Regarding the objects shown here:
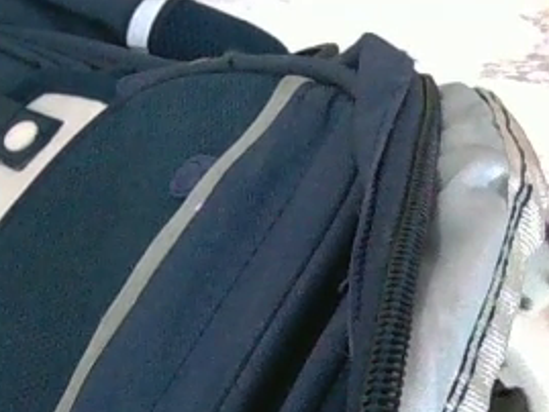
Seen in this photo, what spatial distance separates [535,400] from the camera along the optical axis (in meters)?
0.181

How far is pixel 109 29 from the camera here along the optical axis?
371mm

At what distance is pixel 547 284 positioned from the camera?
0.184 m

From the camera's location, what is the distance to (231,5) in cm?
48.1

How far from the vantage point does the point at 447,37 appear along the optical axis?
0.468 metres

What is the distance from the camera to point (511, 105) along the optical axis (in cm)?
44.2
